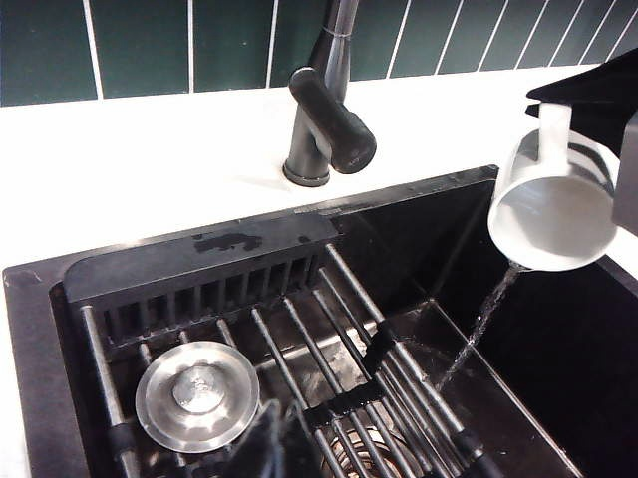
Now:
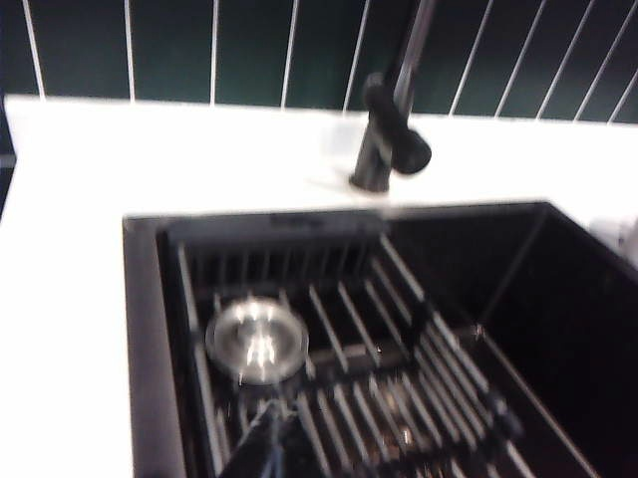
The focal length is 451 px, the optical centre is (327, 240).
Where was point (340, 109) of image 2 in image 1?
[263, 86]
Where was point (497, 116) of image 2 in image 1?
[437, 74]
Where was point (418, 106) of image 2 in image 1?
[354, 72]
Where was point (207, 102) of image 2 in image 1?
[94, 96]
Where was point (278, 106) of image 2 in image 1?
[186, 92]
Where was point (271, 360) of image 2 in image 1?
[219, 417]
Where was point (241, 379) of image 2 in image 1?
[185, 449]
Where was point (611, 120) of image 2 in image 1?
[550, 65]
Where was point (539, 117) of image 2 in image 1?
[480, 69]
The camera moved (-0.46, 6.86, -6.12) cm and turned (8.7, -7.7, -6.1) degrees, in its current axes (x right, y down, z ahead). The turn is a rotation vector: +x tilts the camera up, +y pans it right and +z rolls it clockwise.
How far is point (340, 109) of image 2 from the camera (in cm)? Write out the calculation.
Same point in image 1: (263, 86)
Lens distortion: small
Without the rotation = (263, 86) rotated by (-8.7, 7.7, 6.1) degrees = (338, 158)
Shift in y = 158 - 109 = 49 px
Pixels from centre = 158 - 240 = -82 px
Depth = (focal length * move down - pixels from centre * move ahead) / shift = (451 * 6.86 - (-82) * (-6.12)) / 49 = (3093.86 - 501.84) / 49 = 2592.02 / 49 = 52.9 cm
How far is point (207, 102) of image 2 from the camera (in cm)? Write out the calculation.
Same point in image 1: (94, 96)
Lens distortion: small
Without the rotation = (94, 96) rotated by (-8.7, 7.7, 6.1) degrees = (185, 156)
Shift in y = 156 - 102 = 54 px
Pixels from centre = 156 - 240 = -84 px
Depth = (focal length * move down - pixels from centre * move ahead) / shift = (451 * 6.86 - (-84) * (-6.12)) / 54 = (3093.86 - 514.08) / 54 = 2579.78 / 54 = 47.8 cm
